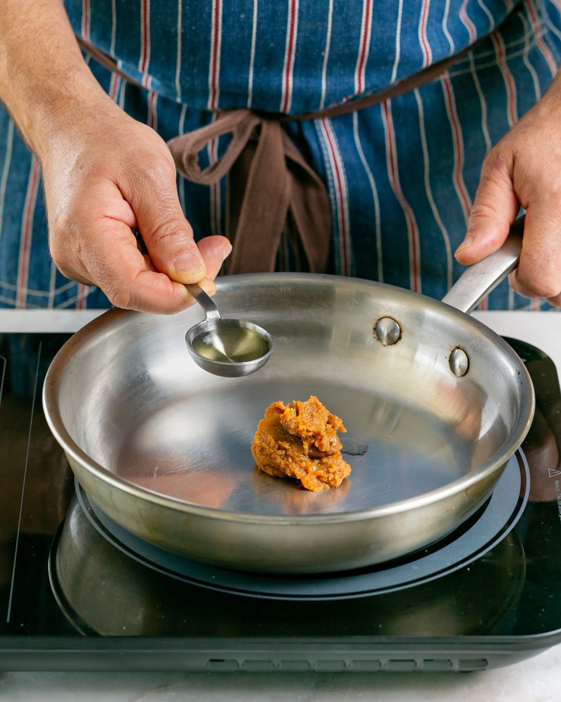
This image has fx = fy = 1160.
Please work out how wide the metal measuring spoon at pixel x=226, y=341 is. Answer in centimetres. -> Around 3.6 cm across.
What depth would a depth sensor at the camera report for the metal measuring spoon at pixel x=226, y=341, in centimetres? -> Roughly 65.8 cm from the viewpoint.
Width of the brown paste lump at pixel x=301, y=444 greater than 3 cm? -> yes
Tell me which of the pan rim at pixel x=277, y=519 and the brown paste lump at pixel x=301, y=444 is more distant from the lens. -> the brown paste lump
